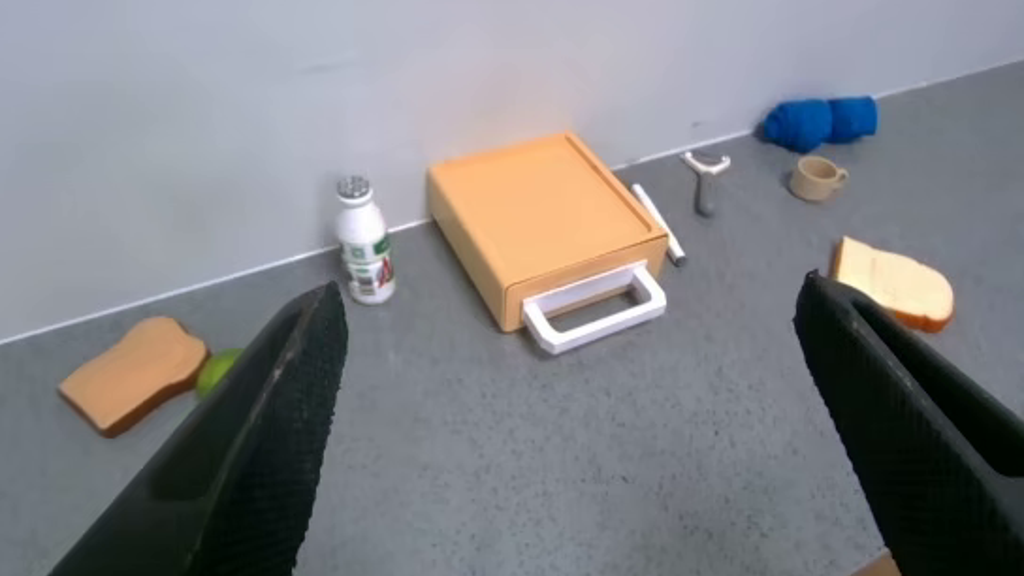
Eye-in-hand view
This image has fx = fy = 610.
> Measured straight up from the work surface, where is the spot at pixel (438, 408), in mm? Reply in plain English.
It's 0 mm up.
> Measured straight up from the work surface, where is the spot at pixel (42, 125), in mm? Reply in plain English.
Its height is 209 mm.
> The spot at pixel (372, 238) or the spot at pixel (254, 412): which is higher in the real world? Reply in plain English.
The spot at pixel (254, 412) is higher.
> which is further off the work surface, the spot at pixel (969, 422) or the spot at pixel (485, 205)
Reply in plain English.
The spot at pixel (969, 422) is higher.
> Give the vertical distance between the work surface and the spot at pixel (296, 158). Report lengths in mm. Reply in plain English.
It's 126 mm up.
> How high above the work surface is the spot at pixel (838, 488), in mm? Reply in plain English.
It's 0 mm up.
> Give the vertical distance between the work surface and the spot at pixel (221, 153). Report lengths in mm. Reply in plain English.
Its height is 150 mm.
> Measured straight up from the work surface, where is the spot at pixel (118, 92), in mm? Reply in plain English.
Its height is 225 mm.
